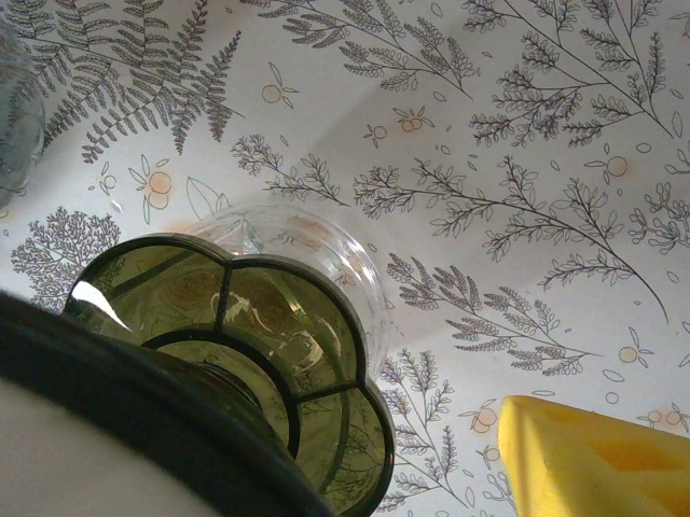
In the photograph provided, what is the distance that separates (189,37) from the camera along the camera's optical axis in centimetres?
18.9

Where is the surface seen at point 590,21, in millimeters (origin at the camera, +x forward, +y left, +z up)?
(182, -106, 104)

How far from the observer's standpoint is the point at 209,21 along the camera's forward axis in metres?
0.19

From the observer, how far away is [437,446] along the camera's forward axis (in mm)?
210

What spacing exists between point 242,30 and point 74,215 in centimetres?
11.8

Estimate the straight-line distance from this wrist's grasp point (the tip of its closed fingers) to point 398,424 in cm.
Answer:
12.7

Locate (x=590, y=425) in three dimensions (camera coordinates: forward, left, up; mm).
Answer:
(75, -44, -30)

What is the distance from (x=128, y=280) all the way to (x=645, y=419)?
9.29 inches

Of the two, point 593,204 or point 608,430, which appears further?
point 593,204

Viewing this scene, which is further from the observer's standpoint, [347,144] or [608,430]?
[347,144]

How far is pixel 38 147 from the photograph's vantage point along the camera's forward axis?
0.635 feet

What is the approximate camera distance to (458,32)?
0.18 metres

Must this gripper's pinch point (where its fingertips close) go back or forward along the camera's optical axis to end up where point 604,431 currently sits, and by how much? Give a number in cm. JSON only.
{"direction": "back", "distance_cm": 2.0}

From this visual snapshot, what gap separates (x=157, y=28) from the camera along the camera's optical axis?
0.619 ft

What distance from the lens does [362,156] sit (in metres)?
0.19

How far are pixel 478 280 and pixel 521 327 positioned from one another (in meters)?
0.03

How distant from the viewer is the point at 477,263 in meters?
0.20

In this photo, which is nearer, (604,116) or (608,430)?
(608,430)

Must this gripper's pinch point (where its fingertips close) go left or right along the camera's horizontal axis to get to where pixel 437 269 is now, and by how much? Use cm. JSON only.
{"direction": "right", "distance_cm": 4.1}

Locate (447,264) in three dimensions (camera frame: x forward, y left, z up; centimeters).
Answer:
(19.8, -4.7, -0.3)

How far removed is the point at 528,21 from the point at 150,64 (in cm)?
17.1

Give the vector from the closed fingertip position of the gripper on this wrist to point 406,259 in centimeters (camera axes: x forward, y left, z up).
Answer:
(10.5, -2.6, 3.5)

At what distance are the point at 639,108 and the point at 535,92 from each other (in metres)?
0.05

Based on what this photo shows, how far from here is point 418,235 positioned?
0.20 metres

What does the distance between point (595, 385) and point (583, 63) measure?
15.0 cm
